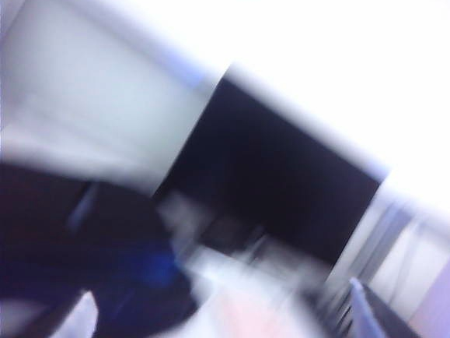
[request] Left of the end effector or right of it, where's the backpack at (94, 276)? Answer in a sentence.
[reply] Relative to the gripper, the backpack at (94, 276) is on the left.
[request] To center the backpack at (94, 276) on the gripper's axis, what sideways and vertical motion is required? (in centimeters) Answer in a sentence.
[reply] In gripper coordinates, pointing the fingers straight at the backpack at (94, 276) calls for a shift of 19.0 cm left and 26.4 cm down.
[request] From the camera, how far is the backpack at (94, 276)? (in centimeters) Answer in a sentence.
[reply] The range from the camera to the backpack at (94, 276) is 43.3 cm.
